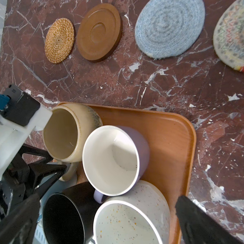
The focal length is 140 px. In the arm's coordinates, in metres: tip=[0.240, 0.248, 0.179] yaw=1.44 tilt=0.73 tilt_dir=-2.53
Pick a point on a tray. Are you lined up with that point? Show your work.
Tray: pixel (173, 143)
Spot straight below the gripper: (140, 169)
Gap right in the image ≈ 0.032 m
Gap up in the image ≈ 0.024 m
Image right, in the arm's axes = (cos(yaw), sin(yaw)) = (cos(1.44), sin(1.44)) = (0.130, 0.991)
Image up, in the arm's axes = (-sin(yaw), cos(yaw)) = (-0.991, 0.130)
Move = gap right × image right + gap up × image up = 0.032 × (0.130, 0.991) + 0.024 × (-0.991, 0.130) = (-0.020, 0.035) m
Target = tip + move = (0.240, 0.248) + (-0.020, 0.035) = (0.220, 0.283) m
Distance to move = √((-0.020)² + 0.035²) = 0.040 m
Lined up (within 0.02 m)? 0.040 ≥ 0.02, so no
